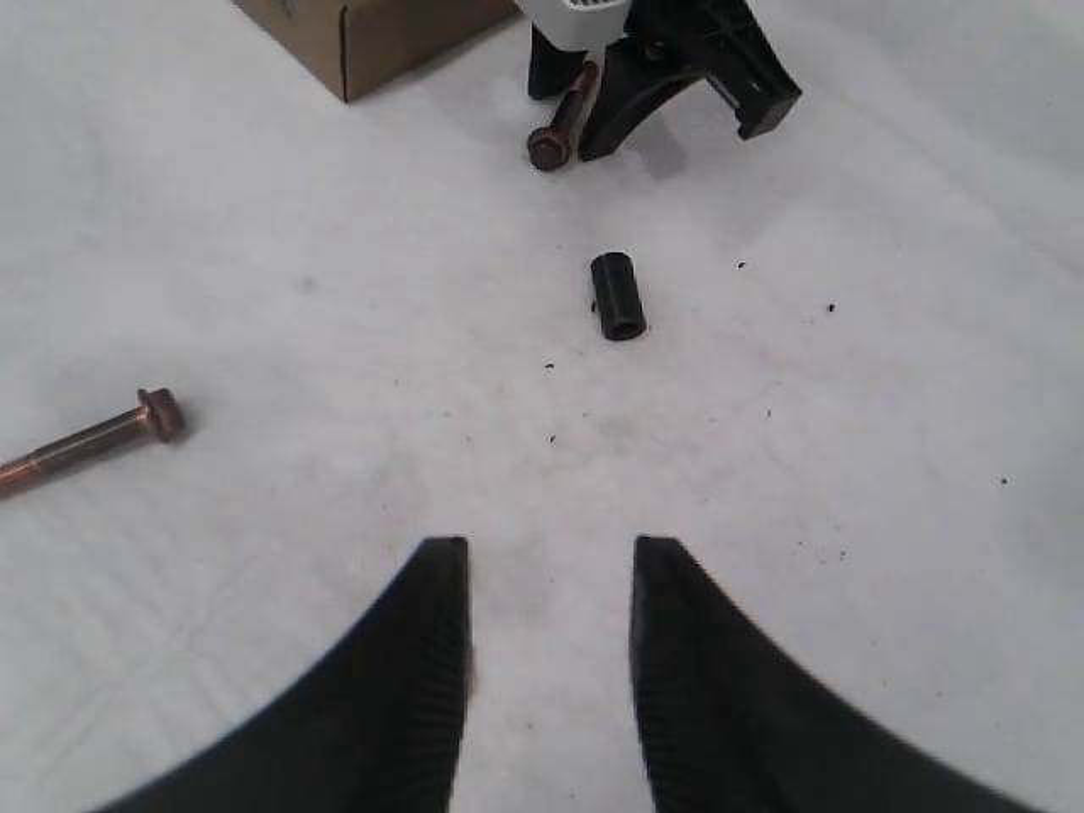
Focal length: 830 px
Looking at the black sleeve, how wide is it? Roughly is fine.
17 millimeters

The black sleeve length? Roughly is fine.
36 millimeters

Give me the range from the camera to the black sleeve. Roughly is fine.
338 millimeters

